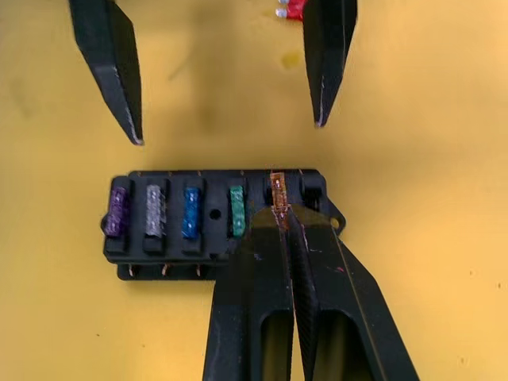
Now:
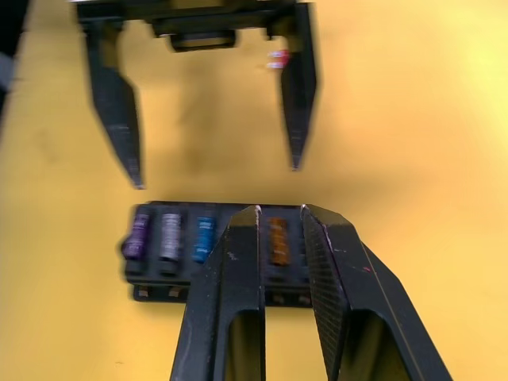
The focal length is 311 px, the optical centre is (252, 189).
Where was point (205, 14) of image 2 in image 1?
out of view
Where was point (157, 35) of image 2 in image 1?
out of view
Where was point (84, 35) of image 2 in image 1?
out of view
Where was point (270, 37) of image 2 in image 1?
out of view
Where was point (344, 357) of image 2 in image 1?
on the gripper
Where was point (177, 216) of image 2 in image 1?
moved
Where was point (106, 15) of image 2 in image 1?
out of view
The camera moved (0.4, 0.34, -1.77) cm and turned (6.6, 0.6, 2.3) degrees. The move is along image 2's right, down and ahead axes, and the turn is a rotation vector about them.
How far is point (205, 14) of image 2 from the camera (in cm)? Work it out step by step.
Same point in image 1: out of view, so can't triangulate
Depth by eye ≈ 14.2 cm
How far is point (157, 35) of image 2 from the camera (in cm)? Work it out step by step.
Same point in image 1: out of view, so can't triangulate
Depth by eye ≈ 15.2 cm
